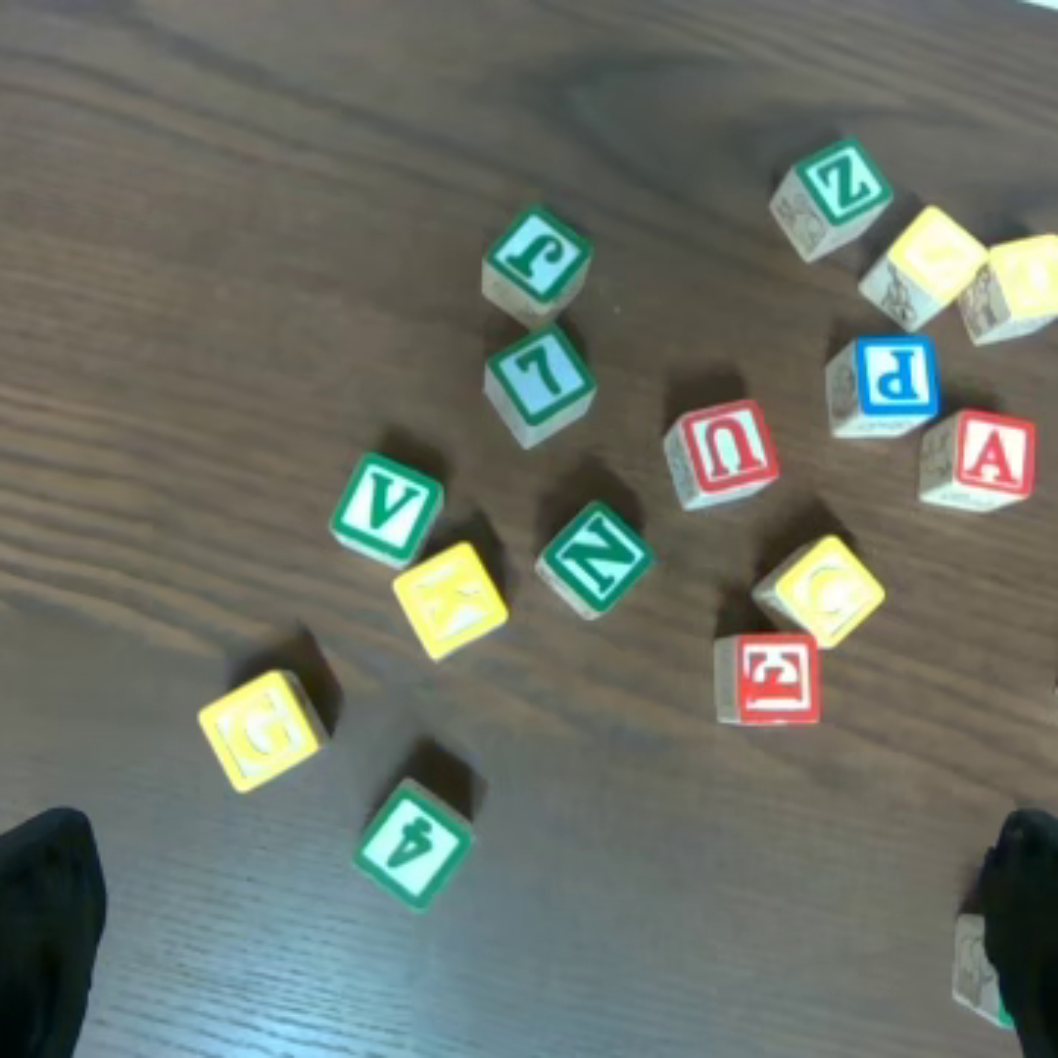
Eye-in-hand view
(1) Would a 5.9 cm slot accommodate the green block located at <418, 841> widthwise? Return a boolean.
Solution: True
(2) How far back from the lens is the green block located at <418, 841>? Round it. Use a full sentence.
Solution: Measured from the camera, the green block located at <418, 841> is 31 cm away.
